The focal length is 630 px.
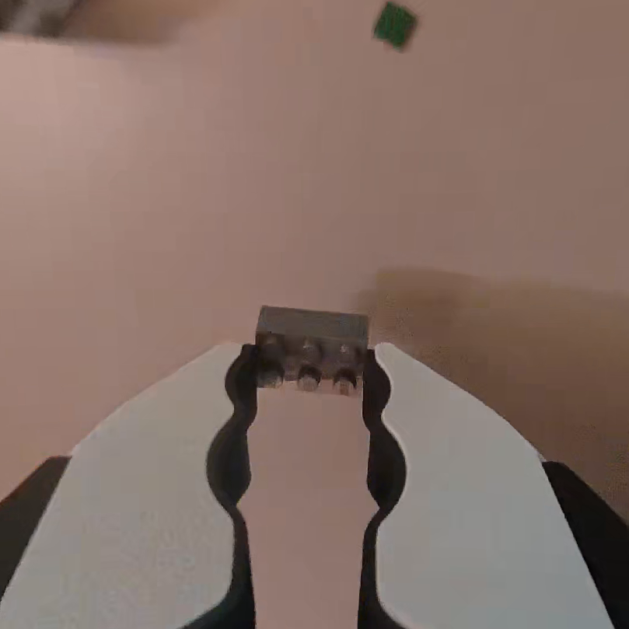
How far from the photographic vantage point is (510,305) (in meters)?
0.18

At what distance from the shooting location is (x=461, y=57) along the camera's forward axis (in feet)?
0.53

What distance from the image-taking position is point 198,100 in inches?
6.76

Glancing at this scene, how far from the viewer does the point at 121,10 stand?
0.17 metres

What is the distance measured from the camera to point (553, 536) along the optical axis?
0.08 meters

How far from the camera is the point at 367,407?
0.384 feet

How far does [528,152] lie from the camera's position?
0.17 m

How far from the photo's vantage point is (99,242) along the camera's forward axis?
0.19 meters

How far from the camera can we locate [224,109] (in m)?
0.17

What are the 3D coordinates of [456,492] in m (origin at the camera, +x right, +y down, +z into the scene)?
(0.020, 0.026, 0.085)
